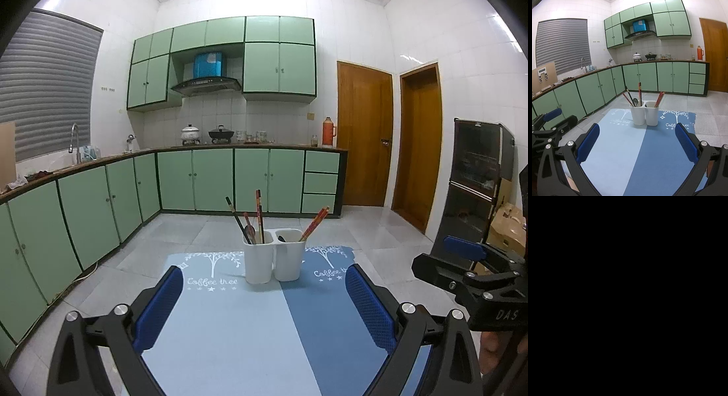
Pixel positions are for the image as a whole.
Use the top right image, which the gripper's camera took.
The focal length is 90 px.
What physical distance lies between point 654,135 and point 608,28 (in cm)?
296.8

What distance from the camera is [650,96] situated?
205.7 cm

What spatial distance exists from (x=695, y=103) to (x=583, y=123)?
2105 millimetres

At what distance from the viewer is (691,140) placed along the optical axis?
70 mm

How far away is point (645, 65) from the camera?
2.036m

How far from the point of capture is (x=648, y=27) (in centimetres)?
192.0

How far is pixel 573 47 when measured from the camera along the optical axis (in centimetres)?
161.1

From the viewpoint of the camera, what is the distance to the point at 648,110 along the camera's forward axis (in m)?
0.440

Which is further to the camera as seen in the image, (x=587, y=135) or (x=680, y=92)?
(x=680, y=92)

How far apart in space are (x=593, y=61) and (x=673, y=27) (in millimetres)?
2105

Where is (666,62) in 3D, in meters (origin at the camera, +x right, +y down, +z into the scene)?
(0.762, -0.750, 1.755)

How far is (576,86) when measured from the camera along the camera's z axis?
1383mm

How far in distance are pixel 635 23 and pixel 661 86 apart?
1.808m

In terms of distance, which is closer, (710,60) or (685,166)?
(685,166)

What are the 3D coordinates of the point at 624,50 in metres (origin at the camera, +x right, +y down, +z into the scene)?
(-0.205, -1.528, 2.698)

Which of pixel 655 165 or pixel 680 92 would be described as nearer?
pixel 655 165

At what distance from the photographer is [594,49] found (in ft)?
6.994
